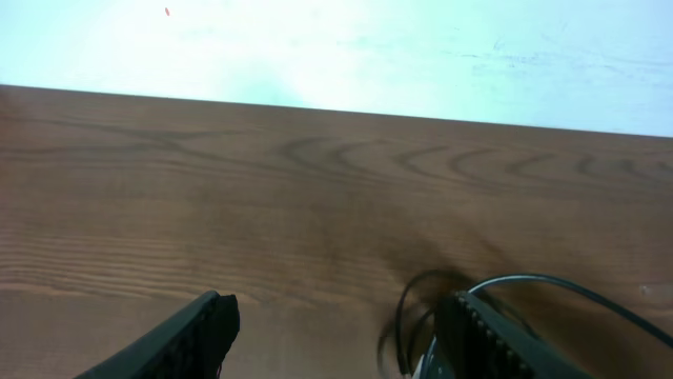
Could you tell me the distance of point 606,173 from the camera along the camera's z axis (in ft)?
2.006

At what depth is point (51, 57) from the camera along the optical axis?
553 millimetres

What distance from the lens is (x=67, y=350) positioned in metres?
0.401

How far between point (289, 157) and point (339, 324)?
0.276 meters

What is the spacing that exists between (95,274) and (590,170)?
0.809m

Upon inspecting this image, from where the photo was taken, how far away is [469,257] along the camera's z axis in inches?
19.90

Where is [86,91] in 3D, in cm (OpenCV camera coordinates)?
(-45.6, -17.8, 61.0)

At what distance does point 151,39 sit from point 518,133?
65.2cm

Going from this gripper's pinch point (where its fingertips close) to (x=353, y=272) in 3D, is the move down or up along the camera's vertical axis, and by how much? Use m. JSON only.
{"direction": "down", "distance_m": 0.082}

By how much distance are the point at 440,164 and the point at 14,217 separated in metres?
0.650

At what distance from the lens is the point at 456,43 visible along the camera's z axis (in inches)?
20.15

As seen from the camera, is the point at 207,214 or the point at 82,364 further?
the point at 207,214

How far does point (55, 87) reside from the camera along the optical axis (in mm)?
606

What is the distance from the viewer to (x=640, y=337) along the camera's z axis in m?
0.464

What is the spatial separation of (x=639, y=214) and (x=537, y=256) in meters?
0.221

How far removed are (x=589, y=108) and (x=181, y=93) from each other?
0.739m

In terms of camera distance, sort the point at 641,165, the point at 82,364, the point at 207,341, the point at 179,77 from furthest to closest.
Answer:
the point at 641,165 > the point at 179,77 > the point at 82,364 > the point at 207,341

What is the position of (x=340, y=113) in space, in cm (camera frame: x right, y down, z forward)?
(0.2, -14.1, 63.2)

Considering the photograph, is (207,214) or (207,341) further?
(207,214)

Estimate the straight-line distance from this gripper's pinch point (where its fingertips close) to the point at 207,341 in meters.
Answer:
0.036

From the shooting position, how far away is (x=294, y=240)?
0.496 metres

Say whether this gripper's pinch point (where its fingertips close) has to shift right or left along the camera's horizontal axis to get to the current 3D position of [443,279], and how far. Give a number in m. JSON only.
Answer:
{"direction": "right", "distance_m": 0.148}

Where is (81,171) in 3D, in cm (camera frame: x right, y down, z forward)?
(-40.2, -2.9, 52.7)

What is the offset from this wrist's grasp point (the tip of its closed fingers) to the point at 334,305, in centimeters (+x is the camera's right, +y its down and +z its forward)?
(-0.5, 12.0, 35.8)

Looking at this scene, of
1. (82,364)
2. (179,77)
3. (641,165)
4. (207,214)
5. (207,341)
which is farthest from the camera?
(641,165)

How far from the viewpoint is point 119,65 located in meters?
0.562

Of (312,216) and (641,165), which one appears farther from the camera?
(641,165)
